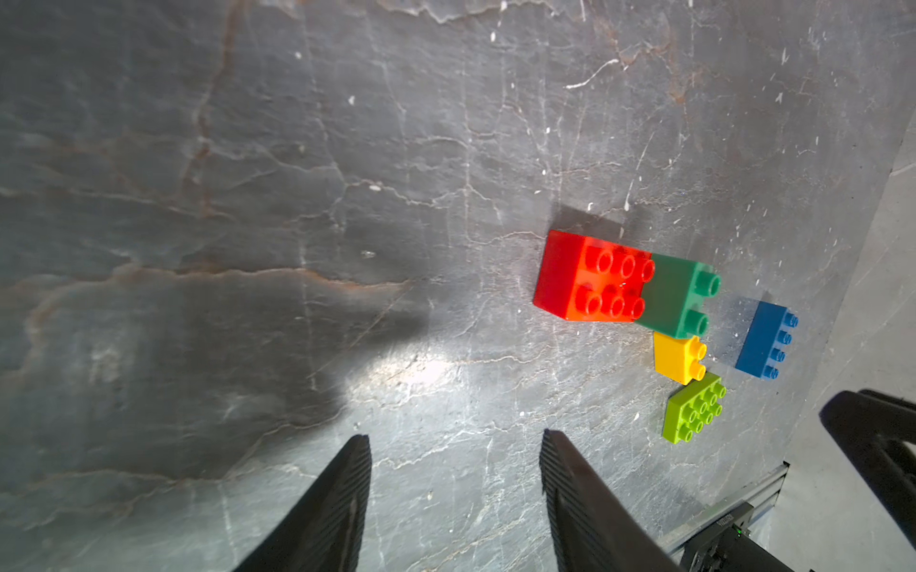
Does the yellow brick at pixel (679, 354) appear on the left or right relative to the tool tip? Going by the photo, right.
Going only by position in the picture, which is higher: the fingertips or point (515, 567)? The fingertips are higher in the picture.
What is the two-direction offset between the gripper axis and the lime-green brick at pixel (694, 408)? Move the gripper 0.180m right and 0.104m down.
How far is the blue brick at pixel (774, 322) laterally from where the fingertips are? Roughly 0.286m right.
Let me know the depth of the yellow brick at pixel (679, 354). 0.194m.
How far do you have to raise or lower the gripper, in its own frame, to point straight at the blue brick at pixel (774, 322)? Shift 0.077m down.
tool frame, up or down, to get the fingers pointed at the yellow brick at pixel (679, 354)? You'd move down.
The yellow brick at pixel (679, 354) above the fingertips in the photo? Yes.
